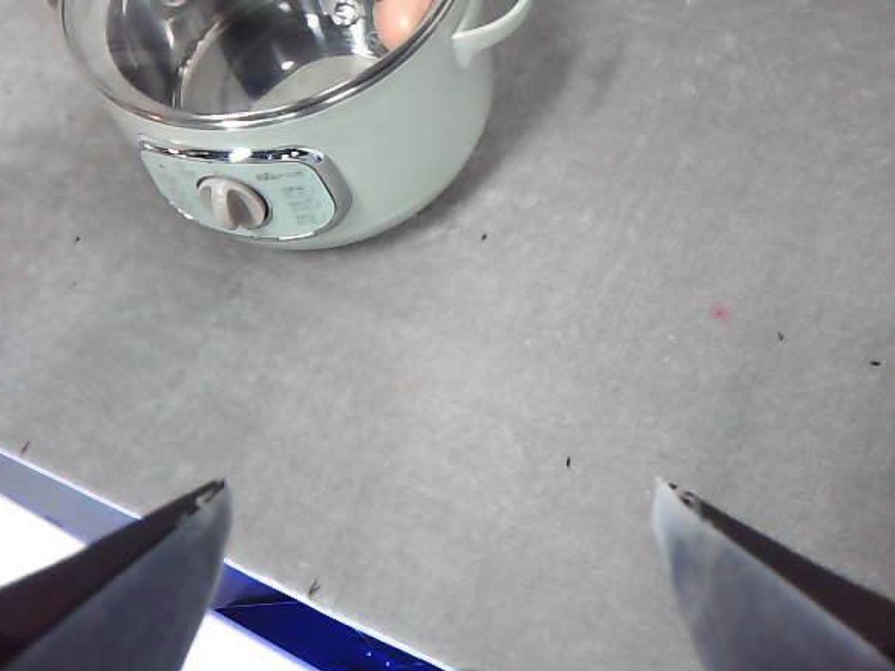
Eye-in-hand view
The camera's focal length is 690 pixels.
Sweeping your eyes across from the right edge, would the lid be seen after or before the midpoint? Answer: after
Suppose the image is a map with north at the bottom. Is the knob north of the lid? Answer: yes
